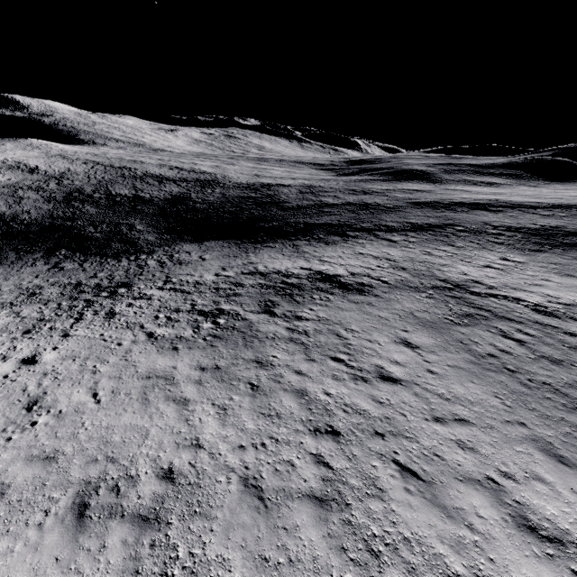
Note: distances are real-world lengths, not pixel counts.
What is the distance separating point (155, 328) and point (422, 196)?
57.4m

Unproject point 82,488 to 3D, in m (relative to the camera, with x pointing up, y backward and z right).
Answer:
(-5.16, -7.45, -5.32)

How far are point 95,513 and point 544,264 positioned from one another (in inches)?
1235

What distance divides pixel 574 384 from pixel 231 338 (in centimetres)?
1431

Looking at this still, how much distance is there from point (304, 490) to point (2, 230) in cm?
6264

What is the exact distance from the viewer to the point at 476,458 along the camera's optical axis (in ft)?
25.9

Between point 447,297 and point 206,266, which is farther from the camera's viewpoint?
point 206,266

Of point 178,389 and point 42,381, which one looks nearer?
point 178,389

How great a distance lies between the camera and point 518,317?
15516mm

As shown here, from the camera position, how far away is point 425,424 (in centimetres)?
909

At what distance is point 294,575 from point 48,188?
3224 inches

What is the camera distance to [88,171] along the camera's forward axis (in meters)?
77.2

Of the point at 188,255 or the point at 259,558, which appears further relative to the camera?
the point at 188,255

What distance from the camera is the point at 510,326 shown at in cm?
1468

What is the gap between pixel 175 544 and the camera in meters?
6.16

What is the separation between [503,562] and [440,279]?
59.5ft

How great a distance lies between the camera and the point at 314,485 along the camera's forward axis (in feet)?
24.0

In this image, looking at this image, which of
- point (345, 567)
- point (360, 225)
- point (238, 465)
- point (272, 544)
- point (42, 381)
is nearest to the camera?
point (345, 567)

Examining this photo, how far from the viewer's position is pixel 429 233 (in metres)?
34.6

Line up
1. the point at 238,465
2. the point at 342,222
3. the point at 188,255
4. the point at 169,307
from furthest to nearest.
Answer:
the point at 342,222 > the point at 188,255 > the point at 169,307 > the point at 238,465

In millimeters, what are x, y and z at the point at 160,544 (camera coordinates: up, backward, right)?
(-5464, -6168, -2727)

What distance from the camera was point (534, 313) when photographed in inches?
626

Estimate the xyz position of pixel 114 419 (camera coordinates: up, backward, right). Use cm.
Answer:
(-449, -987, -597)
